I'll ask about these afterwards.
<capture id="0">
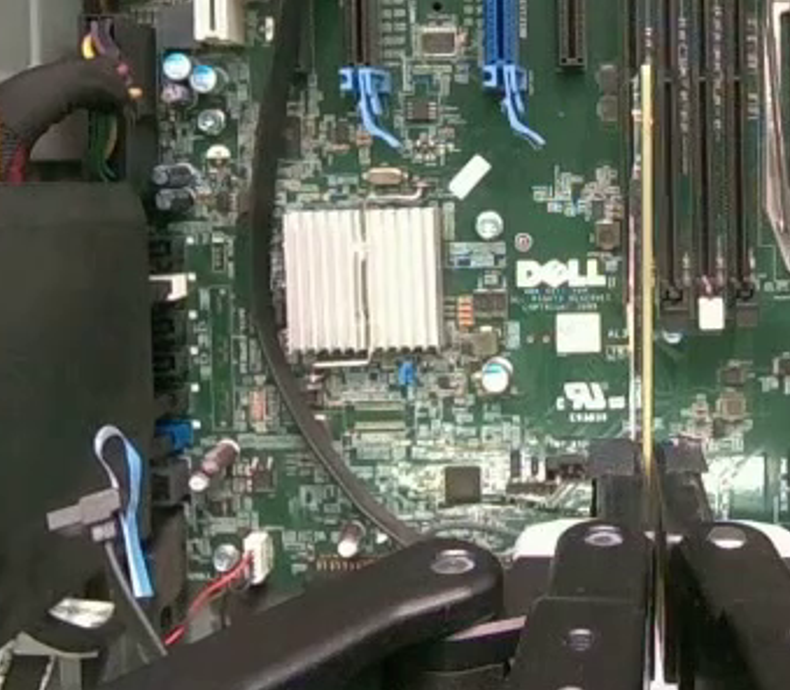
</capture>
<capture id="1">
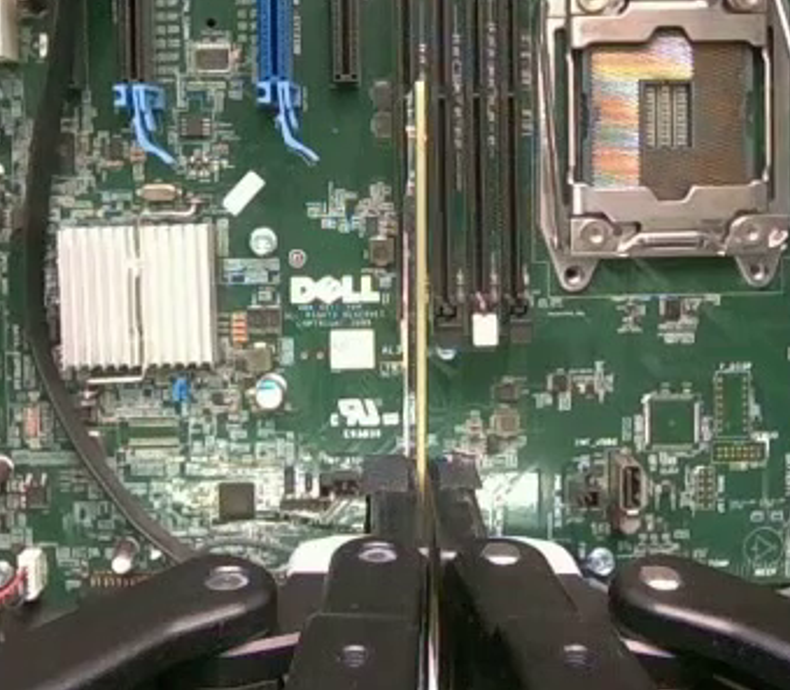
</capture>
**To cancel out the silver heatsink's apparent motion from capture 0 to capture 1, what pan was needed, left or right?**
Left.

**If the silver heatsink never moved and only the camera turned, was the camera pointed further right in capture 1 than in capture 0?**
Yes.

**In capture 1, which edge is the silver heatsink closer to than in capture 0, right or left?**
Left.

